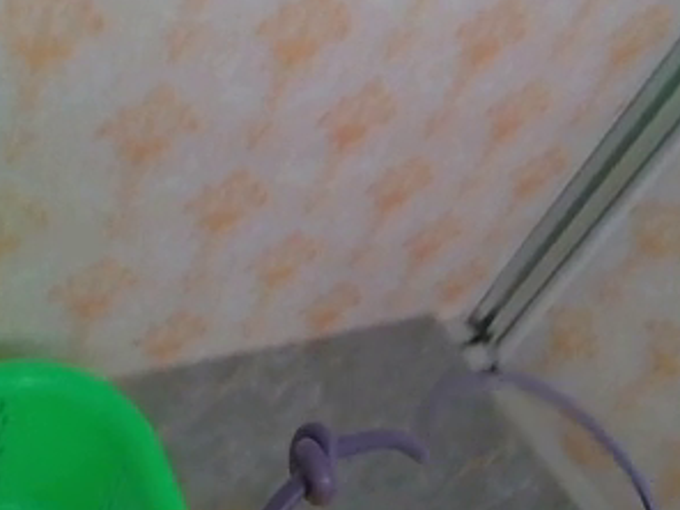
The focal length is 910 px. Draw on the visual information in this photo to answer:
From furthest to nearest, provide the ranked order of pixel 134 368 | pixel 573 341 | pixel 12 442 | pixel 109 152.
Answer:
pixel 573 341
pixel 134 368
pixel 12 442
pixel 109 152

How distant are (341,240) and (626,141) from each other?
0.794 ft

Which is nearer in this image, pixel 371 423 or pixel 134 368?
pixel 134 368

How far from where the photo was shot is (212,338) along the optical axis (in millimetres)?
652

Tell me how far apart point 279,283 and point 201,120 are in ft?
0.63

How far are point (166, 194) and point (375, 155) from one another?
0.15 meters

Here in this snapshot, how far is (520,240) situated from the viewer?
799mm

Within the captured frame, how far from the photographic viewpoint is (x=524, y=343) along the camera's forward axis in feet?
2.81

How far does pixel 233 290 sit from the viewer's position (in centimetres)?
61.9

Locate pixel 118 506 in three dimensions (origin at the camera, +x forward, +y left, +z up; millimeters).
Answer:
(474, 118, -135)

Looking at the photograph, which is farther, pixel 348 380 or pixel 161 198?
pixel 348 380

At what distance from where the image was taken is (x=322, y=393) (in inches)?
27.13

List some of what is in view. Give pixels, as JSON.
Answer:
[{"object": "thin dark cable", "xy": [315, 465]}]

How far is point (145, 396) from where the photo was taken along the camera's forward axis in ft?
2.02

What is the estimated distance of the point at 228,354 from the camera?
2.218 feet

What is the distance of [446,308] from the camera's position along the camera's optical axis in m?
0.83

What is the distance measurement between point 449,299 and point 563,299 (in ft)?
0.32

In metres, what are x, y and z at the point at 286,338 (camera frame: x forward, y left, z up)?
(0.710, 0.043, -0.065)
